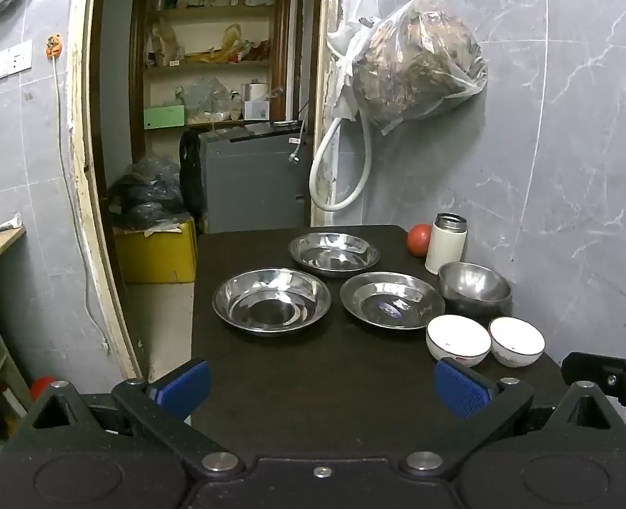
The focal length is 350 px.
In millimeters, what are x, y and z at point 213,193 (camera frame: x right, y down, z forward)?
(-394, -247, 1331)

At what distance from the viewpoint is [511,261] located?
512 millimetres

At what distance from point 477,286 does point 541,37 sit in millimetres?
436

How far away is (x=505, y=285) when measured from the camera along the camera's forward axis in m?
0.513

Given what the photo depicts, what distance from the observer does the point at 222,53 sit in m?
1.786

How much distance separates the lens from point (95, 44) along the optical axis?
75.6cm

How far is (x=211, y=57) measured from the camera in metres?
1.781

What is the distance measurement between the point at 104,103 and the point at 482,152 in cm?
198.3

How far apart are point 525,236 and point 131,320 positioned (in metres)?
1.298

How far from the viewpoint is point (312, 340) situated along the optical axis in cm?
44.7

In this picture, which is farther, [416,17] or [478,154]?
[478,154]

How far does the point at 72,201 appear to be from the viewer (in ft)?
2.759

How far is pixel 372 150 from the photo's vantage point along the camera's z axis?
978 millimetres

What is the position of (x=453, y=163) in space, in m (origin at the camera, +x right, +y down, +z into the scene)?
(0.279, -0.186, 0.642)

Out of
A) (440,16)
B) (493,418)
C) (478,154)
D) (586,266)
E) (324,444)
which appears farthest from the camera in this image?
(478,154)

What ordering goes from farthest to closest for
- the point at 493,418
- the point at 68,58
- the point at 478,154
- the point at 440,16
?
the point at 68,58, the point at 478,154, the point at 440,16, the point at 493,418

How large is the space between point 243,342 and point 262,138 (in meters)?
1.028

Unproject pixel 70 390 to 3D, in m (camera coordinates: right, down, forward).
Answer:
(-0.068, 0.037, 0.074)

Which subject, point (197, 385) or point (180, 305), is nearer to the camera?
point (197, 385)

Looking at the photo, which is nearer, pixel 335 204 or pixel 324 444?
pixel 324 444

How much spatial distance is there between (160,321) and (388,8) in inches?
65.82

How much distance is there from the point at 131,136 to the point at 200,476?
2.165 meters

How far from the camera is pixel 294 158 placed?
1.285 metres
